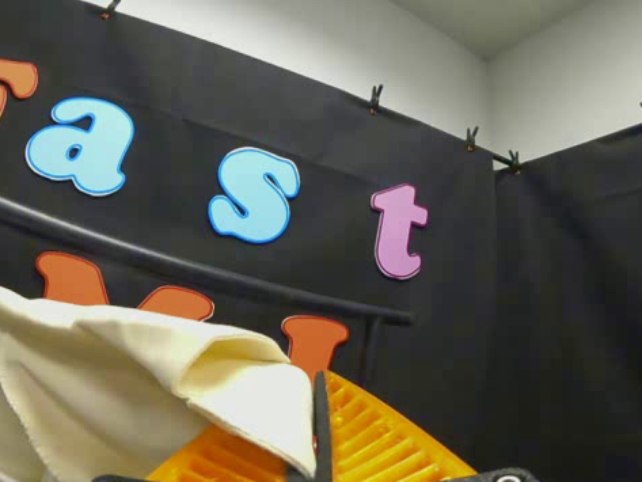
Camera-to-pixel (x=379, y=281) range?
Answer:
1.139 meters
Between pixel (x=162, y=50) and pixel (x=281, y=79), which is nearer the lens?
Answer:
pixel (x=162, y=50)
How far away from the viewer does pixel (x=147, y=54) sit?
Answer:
0.945 meters
